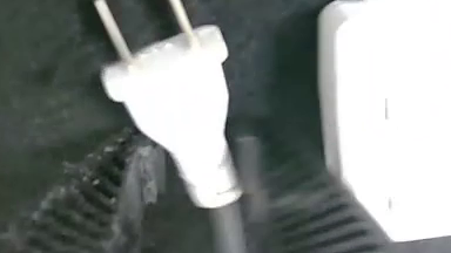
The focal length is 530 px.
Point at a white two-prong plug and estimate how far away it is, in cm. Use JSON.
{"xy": [170, 84], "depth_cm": 10.3}
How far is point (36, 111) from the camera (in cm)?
11.5
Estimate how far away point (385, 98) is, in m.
0.10
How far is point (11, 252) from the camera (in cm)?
8.7
